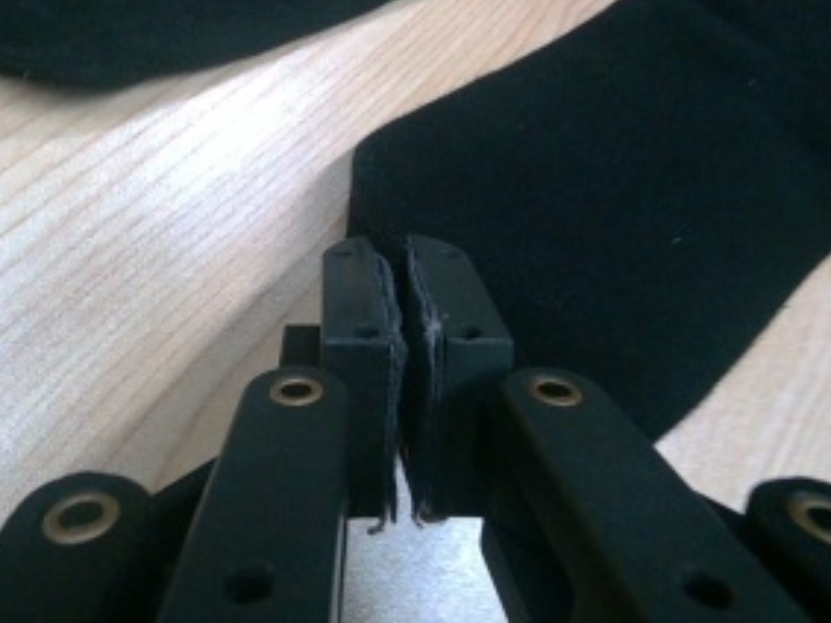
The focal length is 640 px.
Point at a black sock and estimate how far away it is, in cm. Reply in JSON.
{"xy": [647, 174], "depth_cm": 14.5}
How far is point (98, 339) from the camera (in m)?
0.11
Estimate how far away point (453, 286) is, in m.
0.09
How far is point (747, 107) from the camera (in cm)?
16.7
